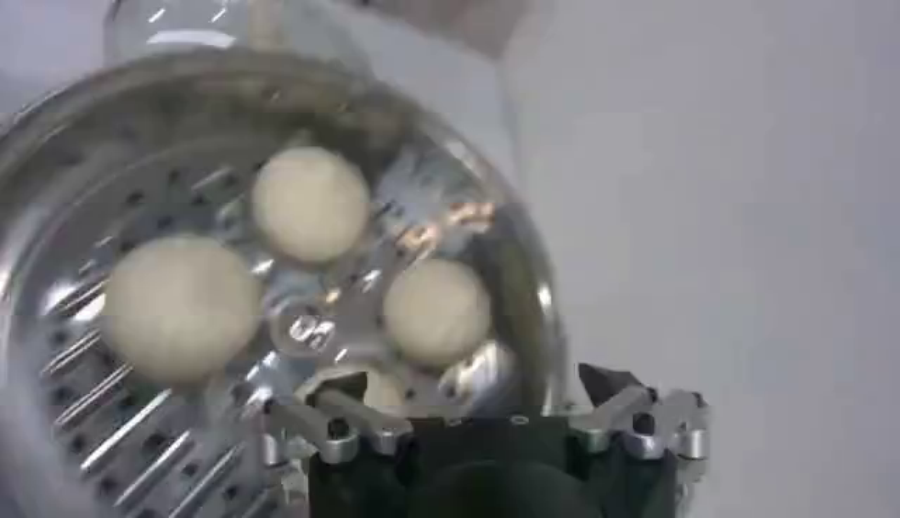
For a 9.1 centimetres opening, is the baozi narrow enough?
Answer:
yes
If you measured straight from the baozi @ (312, 201) to the steamer @ (56, 155) with a ruler, what would you get?
Answer:
12.1 centimetres
Give me the range from the camera to the baozi.
Answer:
27.1 centimetres
Depth reading at the steamer?
Answer:
21.6 centimetres
